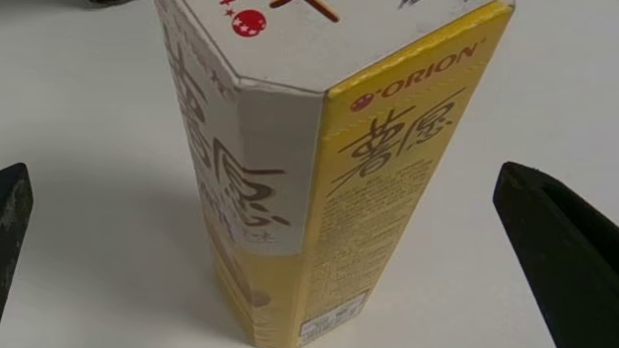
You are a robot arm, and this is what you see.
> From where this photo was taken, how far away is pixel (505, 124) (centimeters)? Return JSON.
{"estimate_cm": 36.5}
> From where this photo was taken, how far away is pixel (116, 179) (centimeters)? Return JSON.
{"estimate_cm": 32.9}
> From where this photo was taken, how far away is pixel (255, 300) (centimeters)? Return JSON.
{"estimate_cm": 22.2}
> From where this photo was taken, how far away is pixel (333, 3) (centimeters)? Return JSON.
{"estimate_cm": 11.6}
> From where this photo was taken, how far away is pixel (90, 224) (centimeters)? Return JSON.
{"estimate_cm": 31.6}
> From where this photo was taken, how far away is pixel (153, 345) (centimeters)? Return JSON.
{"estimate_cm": 29.2}
